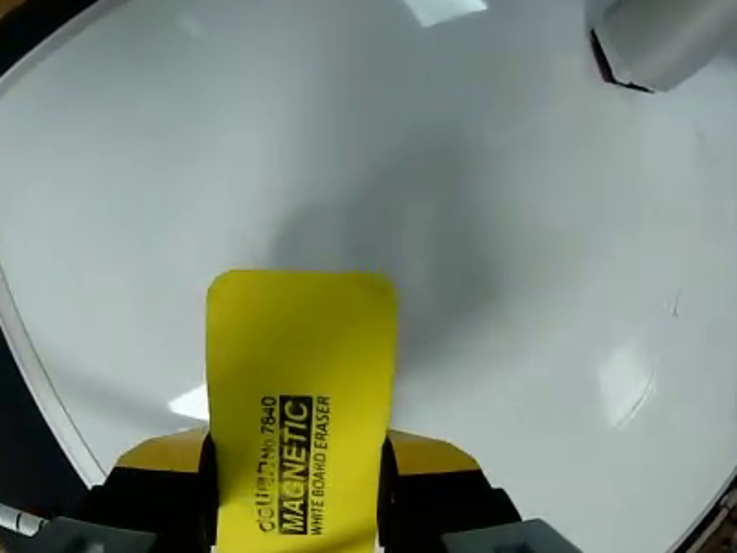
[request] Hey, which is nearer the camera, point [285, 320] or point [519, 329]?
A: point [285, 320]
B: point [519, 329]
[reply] A
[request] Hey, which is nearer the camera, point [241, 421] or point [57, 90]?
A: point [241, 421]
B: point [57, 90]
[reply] A
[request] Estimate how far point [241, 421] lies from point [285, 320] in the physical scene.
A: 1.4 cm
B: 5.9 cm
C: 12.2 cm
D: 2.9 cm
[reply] D
